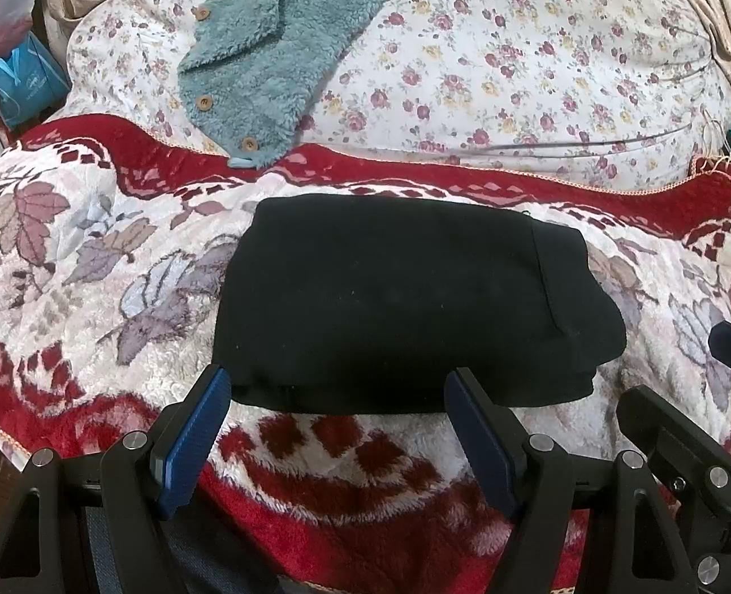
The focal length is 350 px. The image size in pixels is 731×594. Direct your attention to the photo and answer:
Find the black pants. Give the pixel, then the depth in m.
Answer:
(398,302), 0.194 m

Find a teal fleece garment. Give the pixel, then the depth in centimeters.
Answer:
[285,30], 41.9 centimeters

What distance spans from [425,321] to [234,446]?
12.9 cm

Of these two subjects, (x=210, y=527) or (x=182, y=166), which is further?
(x=182, y=166)

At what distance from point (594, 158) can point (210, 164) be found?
0.624 meters

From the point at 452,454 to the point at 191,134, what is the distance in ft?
1.955

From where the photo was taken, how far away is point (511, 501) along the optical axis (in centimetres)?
6.3

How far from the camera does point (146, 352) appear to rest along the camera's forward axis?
0.202 metres

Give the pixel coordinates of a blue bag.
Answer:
[25,81]

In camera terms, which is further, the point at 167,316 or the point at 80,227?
the point at 80,227

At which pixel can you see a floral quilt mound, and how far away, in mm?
[511, 59], 424 mm

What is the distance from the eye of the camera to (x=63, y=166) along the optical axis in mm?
341

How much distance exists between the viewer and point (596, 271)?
281 mm

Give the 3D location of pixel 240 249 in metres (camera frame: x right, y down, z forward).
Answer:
(-0.078, -0.030, 0.208)

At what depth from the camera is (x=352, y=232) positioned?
225mm

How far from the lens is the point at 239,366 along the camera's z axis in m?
0.155

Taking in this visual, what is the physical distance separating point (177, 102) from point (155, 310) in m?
0.446

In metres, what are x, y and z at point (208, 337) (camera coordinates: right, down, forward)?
(-0.107, 0.028, 0.220)

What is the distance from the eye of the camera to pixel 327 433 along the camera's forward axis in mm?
192

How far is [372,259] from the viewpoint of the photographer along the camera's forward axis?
0.696ft

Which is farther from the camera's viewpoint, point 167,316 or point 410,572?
point 167,316
